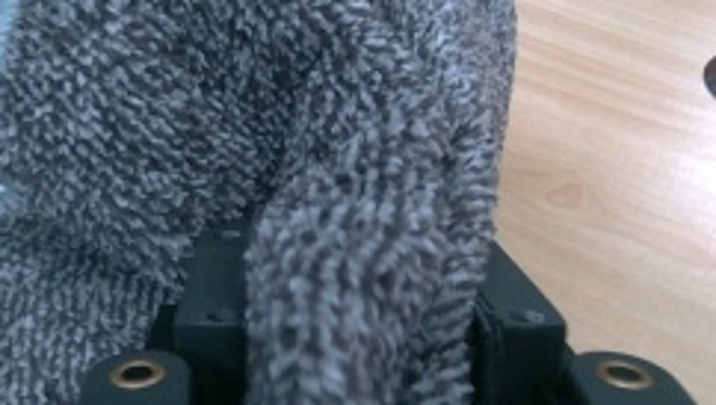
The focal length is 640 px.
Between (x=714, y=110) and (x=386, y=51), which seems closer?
(x=386, y=51)

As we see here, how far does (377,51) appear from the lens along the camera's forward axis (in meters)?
0.095

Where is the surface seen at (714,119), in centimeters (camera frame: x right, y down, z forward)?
(14.9, -3.4, 29.0)

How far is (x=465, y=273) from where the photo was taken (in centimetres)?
8.4

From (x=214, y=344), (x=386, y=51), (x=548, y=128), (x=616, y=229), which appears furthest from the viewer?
(x=548, y=128)

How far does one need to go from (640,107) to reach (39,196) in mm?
260

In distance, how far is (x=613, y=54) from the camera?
0.317 metres

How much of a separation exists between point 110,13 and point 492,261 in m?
0.070

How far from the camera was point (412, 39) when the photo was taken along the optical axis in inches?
3.94

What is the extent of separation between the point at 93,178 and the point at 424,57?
0.190ft

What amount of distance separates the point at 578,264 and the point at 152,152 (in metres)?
0.184

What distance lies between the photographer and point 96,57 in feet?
0.328

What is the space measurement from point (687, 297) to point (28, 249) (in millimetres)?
215

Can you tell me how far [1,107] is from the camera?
0.102m

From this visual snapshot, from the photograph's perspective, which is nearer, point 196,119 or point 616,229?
point 196,119

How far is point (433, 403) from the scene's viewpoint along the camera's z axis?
78 millimetres

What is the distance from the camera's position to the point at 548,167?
27.5 cm

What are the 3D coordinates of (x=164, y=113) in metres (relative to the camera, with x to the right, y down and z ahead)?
(-0.032, -0.015, 0.103)

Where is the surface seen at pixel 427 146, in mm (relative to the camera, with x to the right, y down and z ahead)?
(9, -7, 88)

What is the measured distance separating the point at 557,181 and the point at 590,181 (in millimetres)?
13

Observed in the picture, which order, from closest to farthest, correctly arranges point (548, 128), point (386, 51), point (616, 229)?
point (386, 51) → point (616, 229) → point (548, 128)

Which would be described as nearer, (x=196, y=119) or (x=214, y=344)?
(x=214, y=344)

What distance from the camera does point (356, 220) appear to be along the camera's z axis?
3.18 inches
